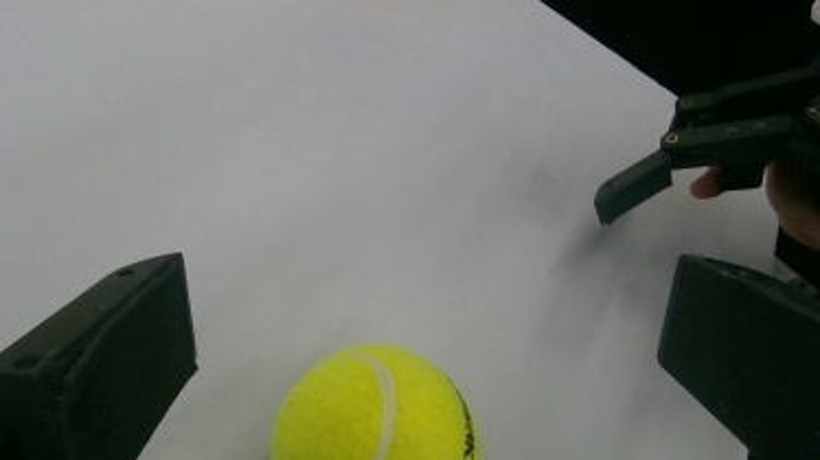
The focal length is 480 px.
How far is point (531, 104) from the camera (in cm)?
31.8
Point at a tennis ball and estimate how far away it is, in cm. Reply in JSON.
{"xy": [376, 452], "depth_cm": 12.3}
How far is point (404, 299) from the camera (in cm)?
22.2
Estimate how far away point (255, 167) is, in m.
0.231
